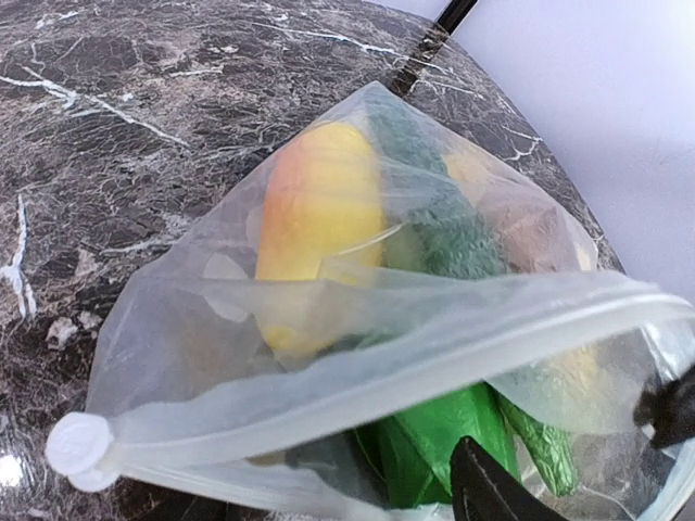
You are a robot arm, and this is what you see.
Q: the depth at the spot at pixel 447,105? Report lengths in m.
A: 0.389
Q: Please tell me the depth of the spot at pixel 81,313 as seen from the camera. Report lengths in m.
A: 0.142
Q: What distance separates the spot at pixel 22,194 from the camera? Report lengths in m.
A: 0.148
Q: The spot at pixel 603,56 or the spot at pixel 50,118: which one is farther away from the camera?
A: spot at pixel 603,56
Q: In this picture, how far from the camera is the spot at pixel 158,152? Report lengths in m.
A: 0.199
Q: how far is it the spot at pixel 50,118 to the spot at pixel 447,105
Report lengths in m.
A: 0.385
